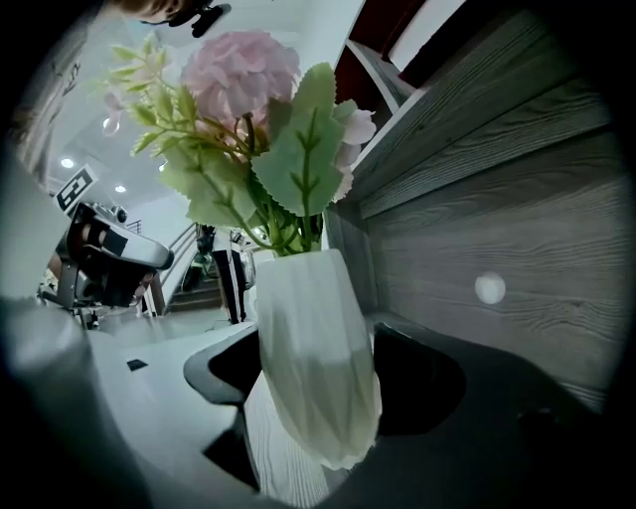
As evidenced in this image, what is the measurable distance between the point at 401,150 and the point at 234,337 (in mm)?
282

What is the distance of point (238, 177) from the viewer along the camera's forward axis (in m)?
0.084

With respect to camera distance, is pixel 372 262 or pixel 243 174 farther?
pixel 372 262

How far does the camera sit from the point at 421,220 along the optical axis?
25.1cm

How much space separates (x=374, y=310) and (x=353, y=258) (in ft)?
0.556

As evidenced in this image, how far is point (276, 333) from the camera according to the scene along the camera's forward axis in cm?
8.0

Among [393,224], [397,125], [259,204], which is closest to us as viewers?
[259,204]

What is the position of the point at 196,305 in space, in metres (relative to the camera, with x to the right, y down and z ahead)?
(-2.073, 0.892, 2.052)

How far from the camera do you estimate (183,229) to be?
109.63 inches

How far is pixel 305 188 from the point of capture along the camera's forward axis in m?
0.087

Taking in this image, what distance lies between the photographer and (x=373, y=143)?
16.7 cm

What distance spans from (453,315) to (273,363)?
0.300 meters

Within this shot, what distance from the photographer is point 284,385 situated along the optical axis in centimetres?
7.3

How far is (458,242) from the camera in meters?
0.189

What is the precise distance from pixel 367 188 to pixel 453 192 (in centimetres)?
18.9

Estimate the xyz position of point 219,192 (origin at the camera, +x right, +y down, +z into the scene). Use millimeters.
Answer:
(-65, -40, 84)

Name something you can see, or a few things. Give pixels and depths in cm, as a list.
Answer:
- white ribbed vase (313, 357): 7.4 cm

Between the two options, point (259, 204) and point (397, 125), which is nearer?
point (259, 204)
